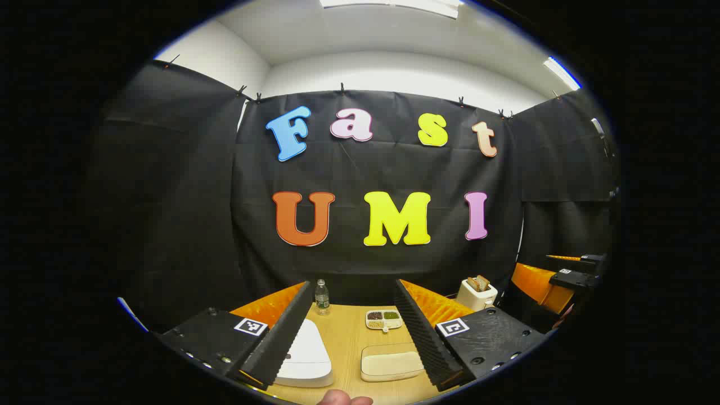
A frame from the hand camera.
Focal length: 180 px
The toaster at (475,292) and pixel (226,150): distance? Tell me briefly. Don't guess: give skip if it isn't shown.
Close to 132.4 cm.
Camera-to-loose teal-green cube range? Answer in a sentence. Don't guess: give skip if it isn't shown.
skip
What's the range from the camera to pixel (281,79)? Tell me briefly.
84.3 cm.
